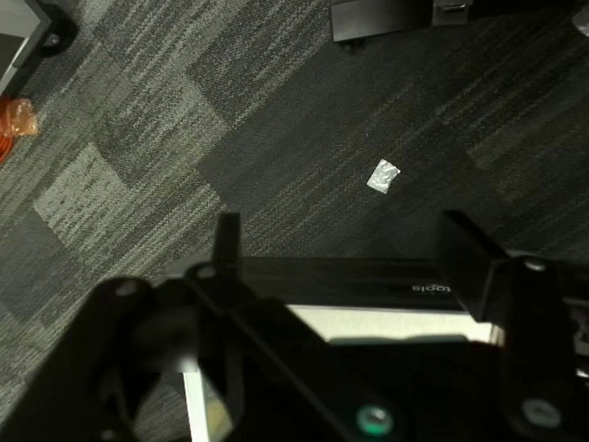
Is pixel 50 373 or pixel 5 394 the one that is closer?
pixel 50 373

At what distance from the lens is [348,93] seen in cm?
112.3

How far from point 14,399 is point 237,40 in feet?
4.98

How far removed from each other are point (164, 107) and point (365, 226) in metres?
0.64

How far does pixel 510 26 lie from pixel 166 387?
1.42 m

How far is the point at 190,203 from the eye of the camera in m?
1.28

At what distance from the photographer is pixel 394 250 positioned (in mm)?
1183

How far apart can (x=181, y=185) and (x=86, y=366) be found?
1236 millimetres

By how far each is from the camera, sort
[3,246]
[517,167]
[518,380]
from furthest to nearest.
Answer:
[3,246] > [517,167] > [518,380]

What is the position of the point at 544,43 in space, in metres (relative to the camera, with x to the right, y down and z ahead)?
(0.554, -0.393, 1.026)

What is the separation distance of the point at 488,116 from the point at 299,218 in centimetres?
52.1

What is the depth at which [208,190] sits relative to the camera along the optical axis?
1.26m

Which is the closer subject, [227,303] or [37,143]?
[227,303]

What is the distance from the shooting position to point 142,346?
0.11 meters

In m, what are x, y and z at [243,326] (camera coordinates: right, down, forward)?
(-0.010, 0.021, 0.089)

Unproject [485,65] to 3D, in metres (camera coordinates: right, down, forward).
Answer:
(0.438, -0.359, 1.060)

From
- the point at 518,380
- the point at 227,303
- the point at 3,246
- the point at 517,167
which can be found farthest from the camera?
the point at 3,246

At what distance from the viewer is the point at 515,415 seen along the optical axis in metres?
0.07

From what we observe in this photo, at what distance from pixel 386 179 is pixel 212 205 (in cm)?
48.4

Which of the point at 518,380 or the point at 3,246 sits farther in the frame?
the point at 3,246

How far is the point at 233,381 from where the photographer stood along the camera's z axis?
102mm

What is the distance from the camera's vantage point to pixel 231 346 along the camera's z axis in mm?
94

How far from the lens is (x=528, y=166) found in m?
1.08
